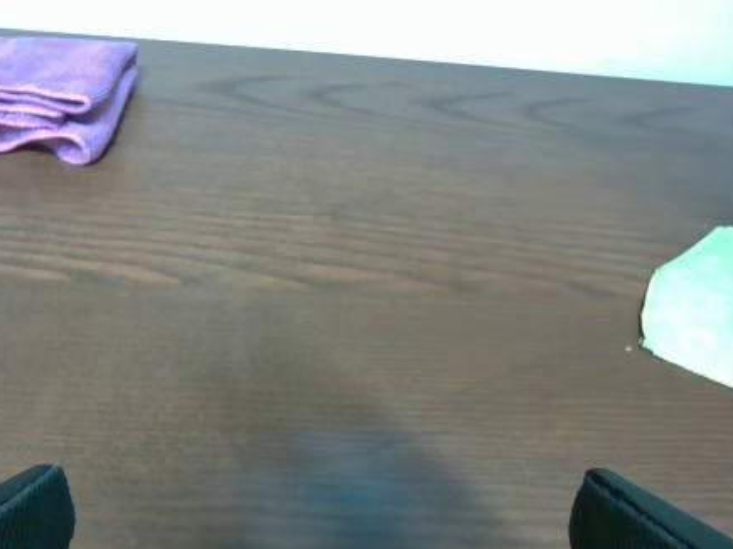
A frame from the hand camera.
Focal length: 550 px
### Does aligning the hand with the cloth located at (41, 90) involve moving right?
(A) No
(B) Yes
(A)

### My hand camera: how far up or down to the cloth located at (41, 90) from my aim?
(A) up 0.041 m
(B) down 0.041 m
(A)

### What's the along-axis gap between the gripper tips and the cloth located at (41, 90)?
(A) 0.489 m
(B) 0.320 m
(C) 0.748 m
(B)

